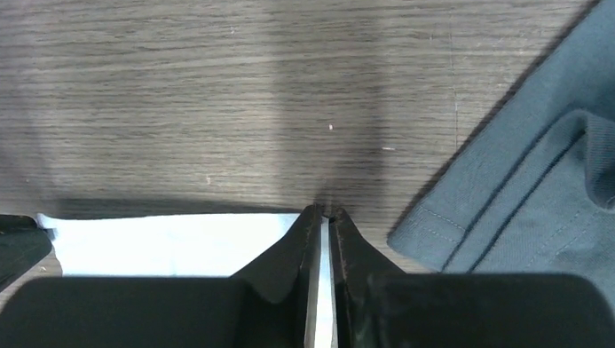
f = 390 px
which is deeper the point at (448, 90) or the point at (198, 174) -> That would be the point at (198, 174).
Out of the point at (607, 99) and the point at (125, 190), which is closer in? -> Pretty sure it's the point at (607, 99).
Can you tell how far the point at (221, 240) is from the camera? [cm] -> Maybe 16.6 centimetres.
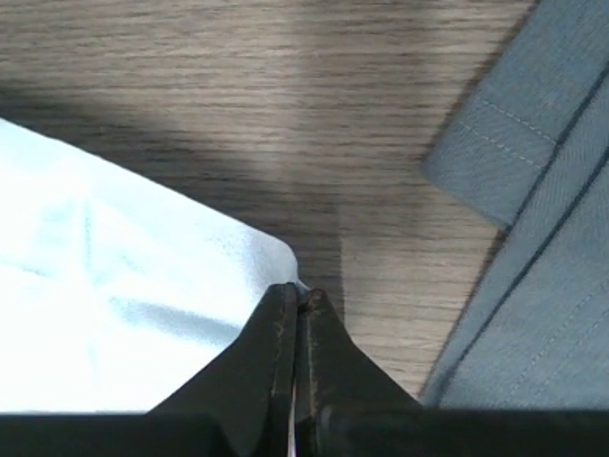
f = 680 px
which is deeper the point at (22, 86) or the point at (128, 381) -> That would be the point at (128, 381).
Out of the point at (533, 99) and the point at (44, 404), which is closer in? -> Pretty sure it's the point at (533, 99).
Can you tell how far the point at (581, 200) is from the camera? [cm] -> Maybe 14.2 centimetres.
